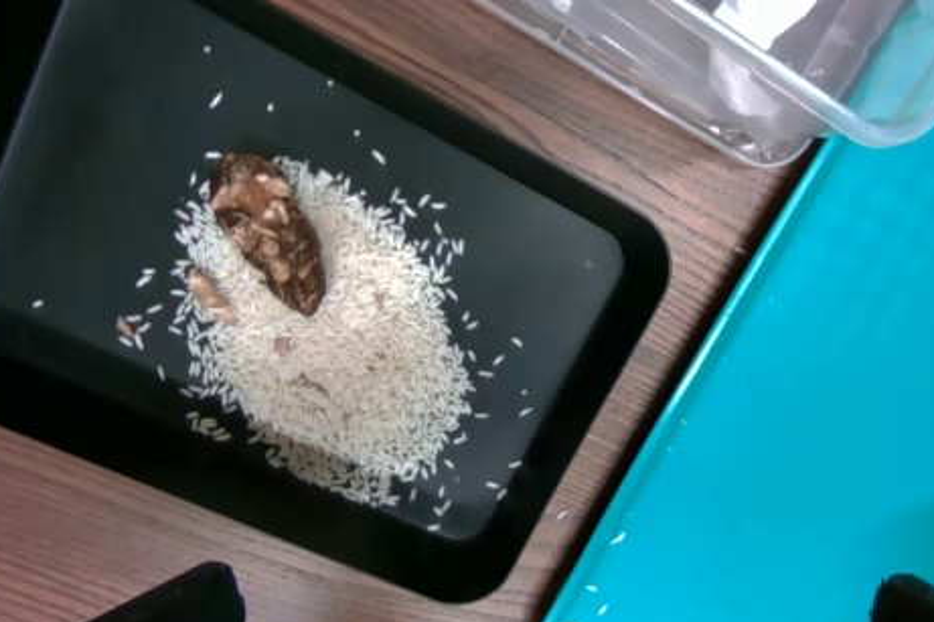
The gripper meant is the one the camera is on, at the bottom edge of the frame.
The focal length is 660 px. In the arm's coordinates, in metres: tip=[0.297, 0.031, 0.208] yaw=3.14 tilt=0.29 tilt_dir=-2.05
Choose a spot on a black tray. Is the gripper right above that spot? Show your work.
Black tray: at (63, 122)
Where the gripper would land: (495, 349)
Offset right in the picture ≈ -0.170 m
Offset up in the picture ≈ 0.095 m
Picture right, in the arm's axes = (cos(yaw), sin(yaw)) = (cos(3.14), sin(3.14)) = (-1.000, 0.002)
Picture up, in the arm's axes = (-sin(yaw), cos(yaw)) = (-0.002, -1.000)
Move = offset right × picture right + offset up × picture up = -0.170 × (-1.000, 0.002) + 0.095 × (-0.002, -1.000) = (0.170, -0.095) m
Target = tip + move = (0.297, 0.031) + (0.170, -0.095) = (0.467, -0.064) m
Distance to move = √(0.170² + (-0.095)²) = 0.195 m
Lined up (within 0.02 m)? 0.195 ≥ 0.02, so no
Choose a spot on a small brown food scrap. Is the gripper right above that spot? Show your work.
Small brown food scrap: at (262, 219)
Where the gripper would land: (495, 349)
Offset right in the picture ≈ -0.091 m
Offset up in the picture ≈ 0.057 m
Picture right, in the arm's axes = (cos(yaw), sin(yaw)) = (cos(3.14), sin(3.14)) = (-1.000, 0.002)
Picture up, in the arm's axes = (-sin(yaw), cos(yaw)) = (-0.002, -1.000)
Move = offset right × picture right + offset up × picture up = -0.091 × (-1.000, 0.002) + 0.057 × (-0.002, -1.000) = (0.091, -0.057) m
Target = tip + move = (0.297, 0.031) + (0.091, -0.057) = (0.388, -0.026) m
Distance to move = √(0.091² + (-0.057)²) = 0.107 m
Lined up (within 0.02 m)? 0.107 ≥ 0.02, so no
